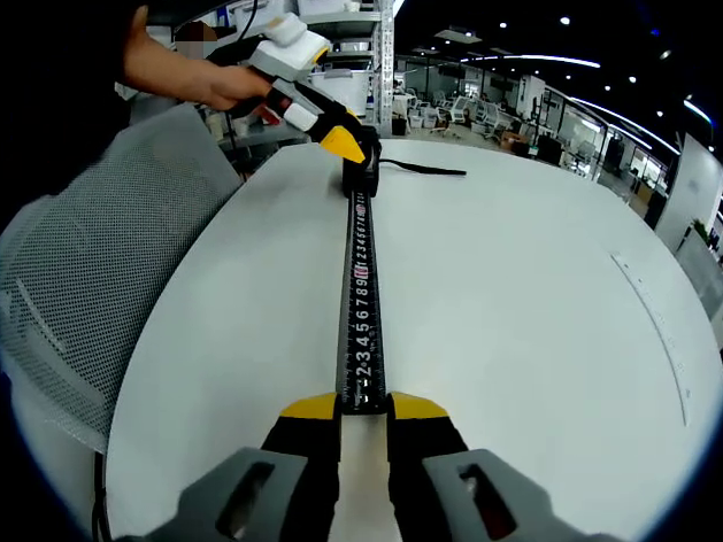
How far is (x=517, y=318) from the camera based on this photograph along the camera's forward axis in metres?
0.161

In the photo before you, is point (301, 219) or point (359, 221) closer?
point (359, 221)

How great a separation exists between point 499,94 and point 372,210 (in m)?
6.344

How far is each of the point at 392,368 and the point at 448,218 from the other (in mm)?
189

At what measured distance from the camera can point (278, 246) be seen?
23.1cm

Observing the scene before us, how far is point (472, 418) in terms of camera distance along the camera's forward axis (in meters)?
0.112

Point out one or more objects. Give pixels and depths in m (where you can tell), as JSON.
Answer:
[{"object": "blade", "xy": [360, 284], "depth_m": 0.174}, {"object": "case", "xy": [360, 180], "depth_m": 0.282}, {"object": "grey mesh chair", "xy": [99, 260]}]

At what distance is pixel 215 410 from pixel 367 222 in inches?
8.16

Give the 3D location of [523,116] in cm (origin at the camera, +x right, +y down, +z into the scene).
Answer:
(339.3, -333.0, 352.1)

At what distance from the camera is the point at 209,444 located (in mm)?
97

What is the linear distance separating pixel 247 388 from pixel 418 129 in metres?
4.612

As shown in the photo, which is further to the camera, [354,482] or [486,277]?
[486,277]

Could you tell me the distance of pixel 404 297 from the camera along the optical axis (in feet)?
0.591

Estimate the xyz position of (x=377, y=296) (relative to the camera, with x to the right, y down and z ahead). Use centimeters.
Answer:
(1.1, 1.8, 16.8)

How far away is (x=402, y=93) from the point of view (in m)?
3.331

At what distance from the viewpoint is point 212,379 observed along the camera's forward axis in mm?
130

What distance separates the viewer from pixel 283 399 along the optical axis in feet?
0.410
